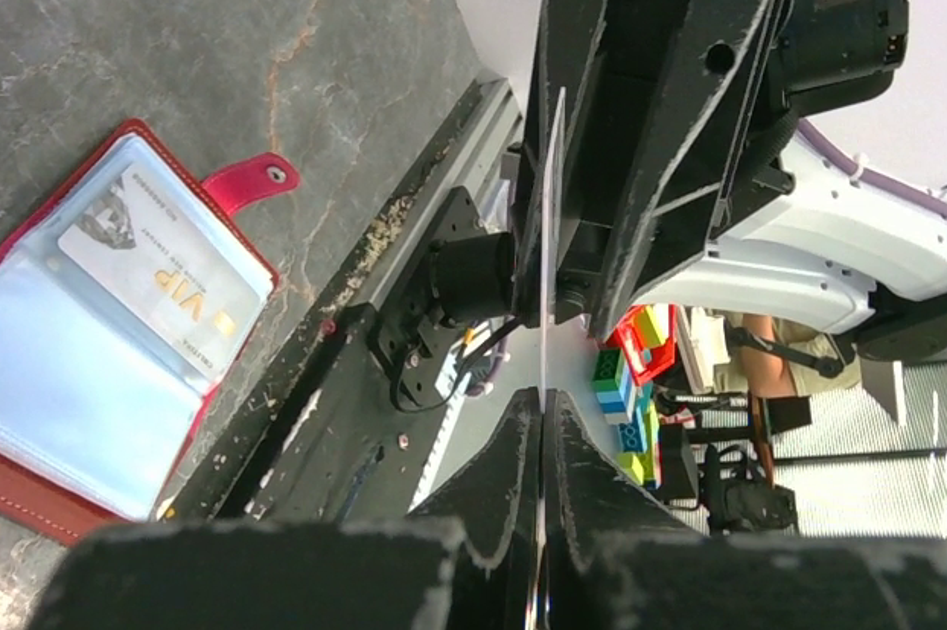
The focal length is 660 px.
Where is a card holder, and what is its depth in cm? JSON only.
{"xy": [58, 378], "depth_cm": 23.8}
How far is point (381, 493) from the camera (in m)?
0.411
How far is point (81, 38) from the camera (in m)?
0.272
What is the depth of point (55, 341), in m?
0.238
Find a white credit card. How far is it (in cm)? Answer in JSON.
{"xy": [134, 241], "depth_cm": 27.2}
